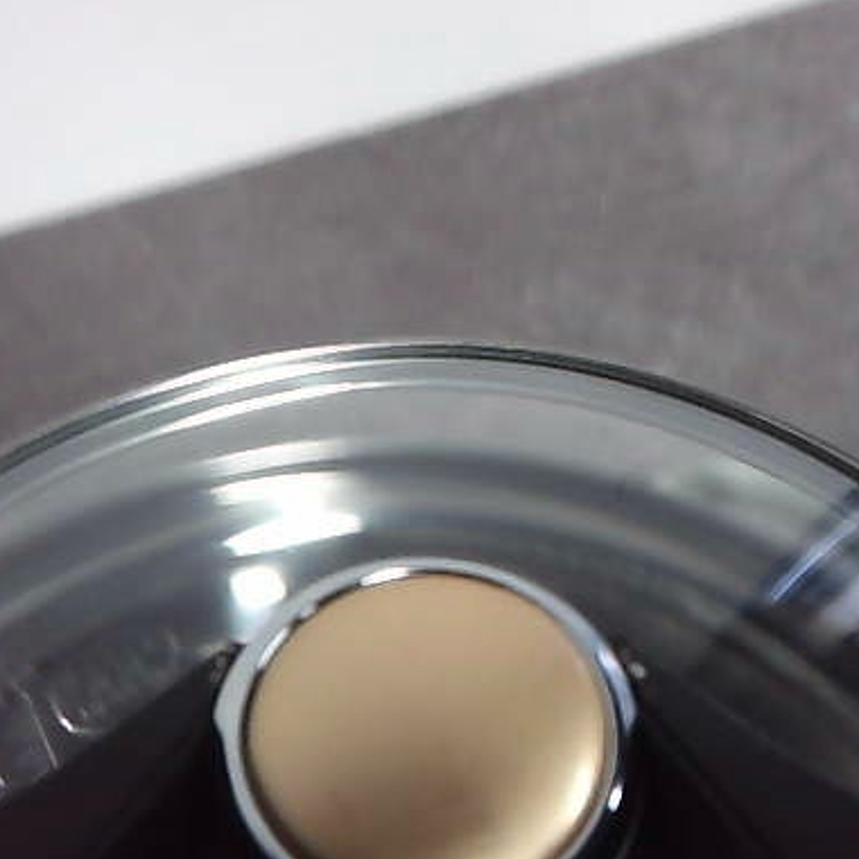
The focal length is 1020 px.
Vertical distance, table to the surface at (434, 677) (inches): 8.2
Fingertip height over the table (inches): 7.2
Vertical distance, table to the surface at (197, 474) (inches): 6.4
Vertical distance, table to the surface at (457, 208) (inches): 0.0
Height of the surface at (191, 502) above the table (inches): 6.3
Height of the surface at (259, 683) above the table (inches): 8.1
